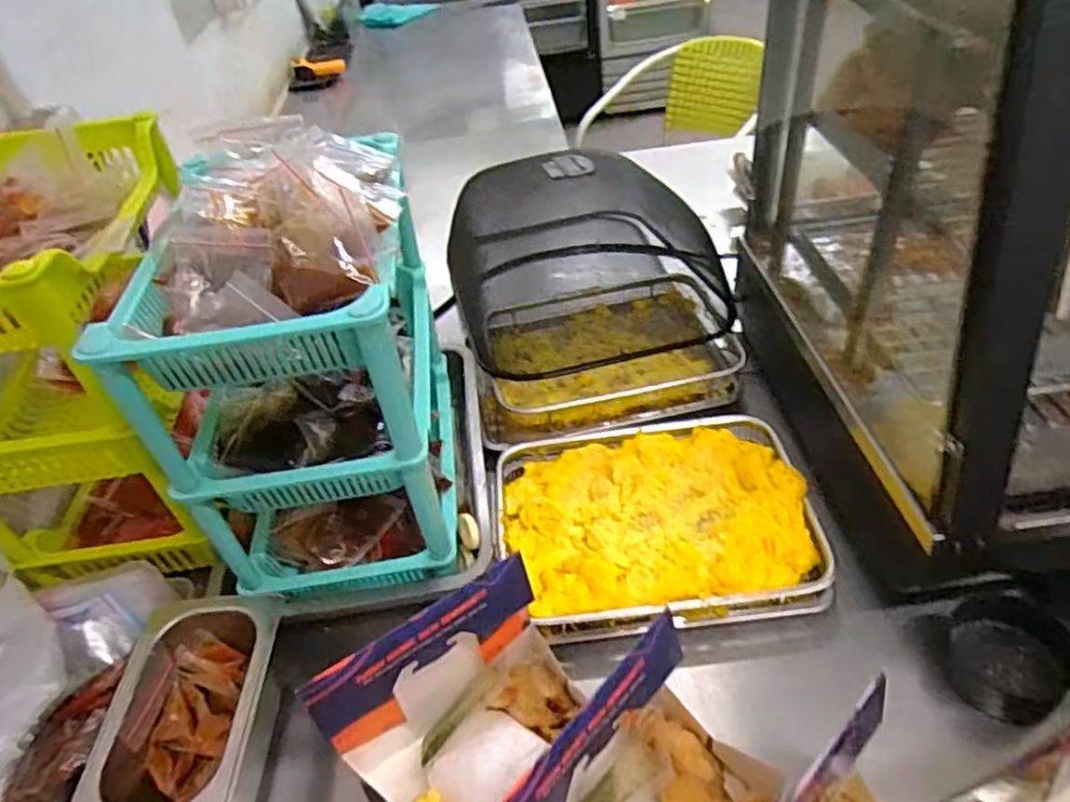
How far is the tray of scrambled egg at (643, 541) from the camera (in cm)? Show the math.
Opposite edges: (500, 550), (814, 513)
Physical span ≈ 31.4 cm
Span in the image = √((814 - 500)² + (550 - 513)²) = 316 px
Focal length ≈ 690 px
Distance from the camera = focal length · physical span / span in the image = 690 · 31.4 / 316 = 68.6 cm
